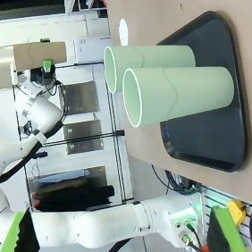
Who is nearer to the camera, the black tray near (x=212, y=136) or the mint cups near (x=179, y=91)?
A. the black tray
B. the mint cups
B. the mint cups
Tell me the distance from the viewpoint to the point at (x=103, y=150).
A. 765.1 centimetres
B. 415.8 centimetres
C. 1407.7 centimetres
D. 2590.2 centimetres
B. 415.8 centimetres
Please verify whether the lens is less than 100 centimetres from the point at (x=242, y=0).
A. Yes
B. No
A. Yes
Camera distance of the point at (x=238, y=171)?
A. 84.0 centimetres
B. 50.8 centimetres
B. 50.8 centimetres
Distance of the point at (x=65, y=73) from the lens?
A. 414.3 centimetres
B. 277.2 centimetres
A. 414.3 centimetres
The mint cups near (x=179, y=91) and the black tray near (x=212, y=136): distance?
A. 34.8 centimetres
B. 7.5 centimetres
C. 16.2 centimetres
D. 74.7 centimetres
C. 16.2 centimetres
